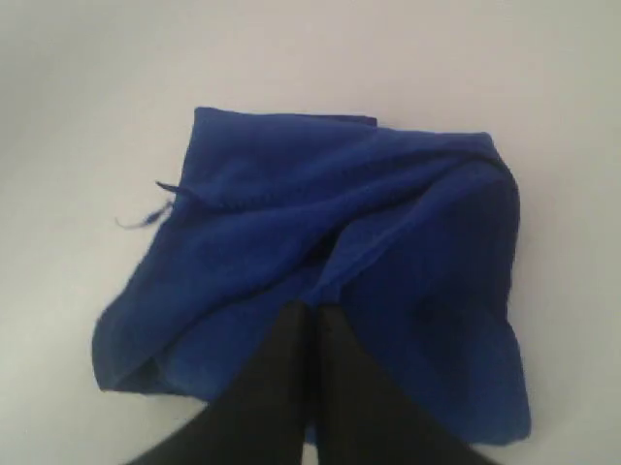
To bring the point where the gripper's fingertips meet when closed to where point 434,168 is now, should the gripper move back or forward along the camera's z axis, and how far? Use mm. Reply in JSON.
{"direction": "forward", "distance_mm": 107}

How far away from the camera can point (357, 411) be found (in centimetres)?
7.2

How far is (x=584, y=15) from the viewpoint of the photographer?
0.278m

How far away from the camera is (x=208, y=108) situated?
0.281 m

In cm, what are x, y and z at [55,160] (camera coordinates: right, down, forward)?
(-16.0, -3.3, 30.4)

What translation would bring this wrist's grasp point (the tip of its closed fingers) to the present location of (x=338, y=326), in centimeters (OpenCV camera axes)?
(0.7, -0.8, -1.9)

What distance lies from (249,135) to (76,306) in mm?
139

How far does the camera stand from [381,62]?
0.290 m

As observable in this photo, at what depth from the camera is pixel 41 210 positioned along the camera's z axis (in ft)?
0.969

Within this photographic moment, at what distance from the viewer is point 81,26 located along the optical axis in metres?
0.333

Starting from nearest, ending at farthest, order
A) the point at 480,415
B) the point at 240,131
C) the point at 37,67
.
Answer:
the point at 480,415, the point at 240,131, the point at 37,67

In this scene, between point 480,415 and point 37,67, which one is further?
point 37,67

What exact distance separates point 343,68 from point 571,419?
221 mm

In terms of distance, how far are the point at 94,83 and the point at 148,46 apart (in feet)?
0.141

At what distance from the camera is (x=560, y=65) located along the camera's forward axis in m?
0.272

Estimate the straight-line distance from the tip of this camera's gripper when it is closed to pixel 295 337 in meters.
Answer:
0.026

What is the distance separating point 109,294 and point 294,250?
4.58 inches

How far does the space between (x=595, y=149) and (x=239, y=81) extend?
20.6 centimetres

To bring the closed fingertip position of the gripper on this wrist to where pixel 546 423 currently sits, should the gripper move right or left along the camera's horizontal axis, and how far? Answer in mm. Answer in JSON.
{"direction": "right", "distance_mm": 111}

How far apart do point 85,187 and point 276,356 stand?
0.817ft

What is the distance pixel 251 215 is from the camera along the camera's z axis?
9.72 inches

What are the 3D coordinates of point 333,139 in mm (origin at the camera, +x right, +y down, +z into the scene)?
(12, -38, 250)

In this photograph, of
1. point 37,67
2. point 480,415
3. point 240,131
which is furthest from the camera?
point 37,67

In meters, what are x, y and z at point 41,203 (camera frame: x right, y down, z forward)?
(-0.165, -0.006, 0.297)

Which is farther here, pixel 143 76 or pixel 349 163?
pixel 143 76

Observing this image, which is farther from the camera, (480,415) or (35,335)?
(35,335)

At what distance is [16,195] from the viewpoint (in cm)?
30.1
